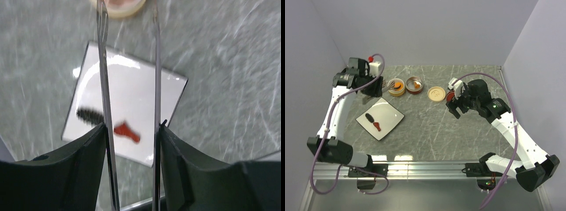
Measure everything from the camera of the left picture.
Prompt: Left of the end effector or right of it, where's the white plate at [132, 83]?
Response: left

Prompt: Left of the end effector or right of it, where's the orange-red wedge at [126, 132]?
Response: left

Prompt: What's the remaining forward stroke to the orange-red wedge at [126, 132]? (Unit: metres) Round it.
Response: 0.12 metres

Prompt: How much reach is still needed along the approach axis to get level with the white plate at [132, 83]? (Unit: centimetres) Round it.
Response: 19 centimetres

